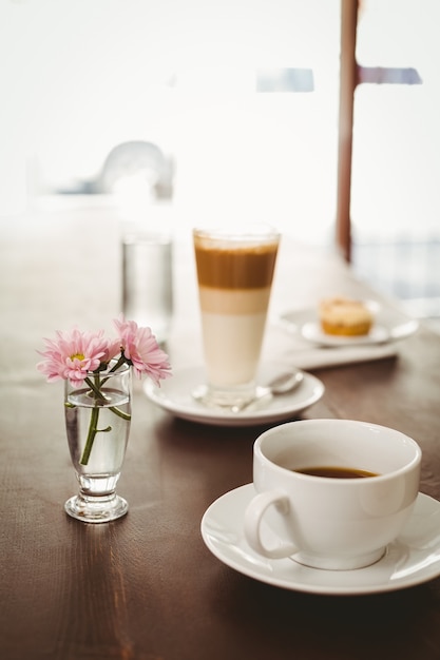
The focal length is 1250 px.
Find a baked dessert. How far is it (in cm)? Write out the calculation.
Pixel: (345, 316)
Opposite edges: (319, 312), (372, 323)
Size in pixels = √((372 − 319)² + (323 − 312)²) = 54 px
Actual size ≈ 5.5 cm
Depth = focal length × actual size ÷ size in pixels = 1250 × 5.5 ÷ 54 = 127.3 cm
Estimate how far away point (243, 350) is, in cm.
104.3
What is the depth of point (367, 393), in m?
1.095
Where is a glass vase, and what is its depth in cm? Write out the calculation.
Pixel: (98, 441)
Opposite edges: (94, 521), (111, 363)
Size in pixels = √((111 − 94)² + (521 − 363)²) = 159 px
Actual size ≈ 10.9 cm
Depth = focal length × actual size ÷ size in pixels = 1250 × 10.9 ÷ 159 = 85.7 cm
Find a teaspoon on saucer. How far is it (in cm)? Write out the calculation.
Pixel: (273, 388)
Opposite edges: (231, 410), (303, 372)
Size in pixels = √((303 − 231)² + (410 − 372)²) = 81 px
Actual size ≈ 6.9 cm
Depth = focal length × actual size ÷ size in pixels = 1250 × 6.9 ÷ 81 = 106.5 cm
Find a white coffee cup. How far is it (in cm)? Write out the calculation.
Pixel: (330, 500)
Opposite edges: (244, 521), (419, 464)
Size in pixels = √((419 − 244)² + (521 − 464)²) = 184 px
Actual size ≈ 11.1 cm
Depth = focal length × actual size ÷ size in pixels = 1250 × 11.1 ÷ 184 = 75.4 cm
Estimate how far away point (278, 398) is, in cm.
104.3
